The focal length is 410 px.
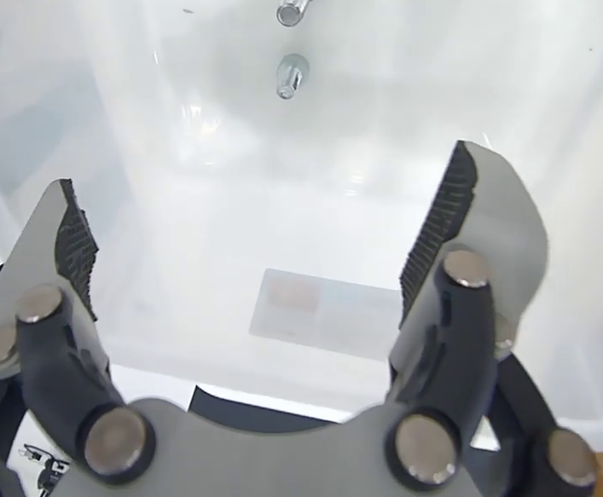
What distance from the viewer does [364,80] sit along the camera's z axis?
0.513 feet

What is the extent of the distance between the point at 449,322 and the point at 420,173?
0.123 metres

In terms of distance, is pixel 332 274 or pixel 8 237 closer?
pixel 8 237

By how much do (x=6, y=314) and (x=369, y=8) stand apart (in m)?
0.139

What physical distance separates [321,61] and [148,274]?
0.115 meters

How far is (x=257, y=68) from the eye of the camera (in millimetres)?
158

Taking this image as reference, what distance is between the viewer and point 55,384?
71mm

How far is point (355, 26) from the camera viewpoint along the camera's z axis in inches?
5.46

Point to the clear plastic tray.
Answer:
(518, 72)

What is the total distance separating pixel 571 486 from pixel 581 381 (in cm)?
9.4

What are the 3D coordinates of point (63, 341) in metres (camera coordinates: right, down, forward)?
(-0.045, 0.017, 0.077)

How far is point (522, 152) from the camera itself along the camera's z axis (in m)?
0.173

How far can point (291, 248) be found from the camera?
0.193 m

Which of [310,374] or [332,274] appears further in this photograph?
[332,274]

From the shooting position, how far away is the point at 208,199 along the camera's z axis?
0.715 feet

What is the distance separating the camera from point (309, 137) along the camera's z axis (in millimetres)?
183

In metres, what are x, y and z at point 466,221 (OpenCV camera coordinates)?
(0.037, -0.006, 0.095)

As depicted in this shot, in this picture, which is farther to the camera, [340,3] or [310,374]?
[310,374]

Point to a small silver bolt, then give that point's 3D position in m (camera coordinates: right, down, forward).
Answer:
[289,73], at (-0.006, -0.068, 0.152)
